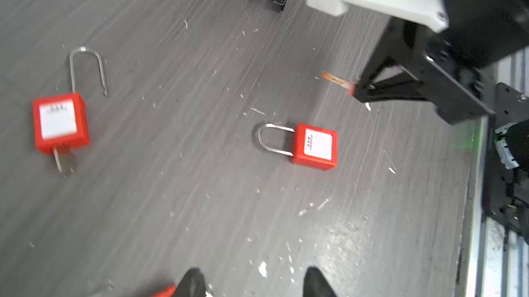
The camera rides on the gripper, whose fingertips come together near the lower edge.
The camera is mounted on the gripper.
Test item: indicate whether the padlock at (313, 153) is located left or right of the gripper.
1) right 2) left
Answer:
1
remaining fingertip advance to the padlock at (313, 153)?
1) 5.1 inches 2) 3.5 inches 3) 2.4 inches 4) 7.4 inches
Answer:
4
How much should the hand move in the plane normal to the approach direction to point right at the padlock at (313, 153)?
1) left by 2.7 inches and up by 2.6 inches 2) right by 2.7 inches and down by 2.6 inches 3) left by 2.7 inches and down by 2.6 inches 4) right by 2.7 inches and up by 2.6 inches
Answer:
2
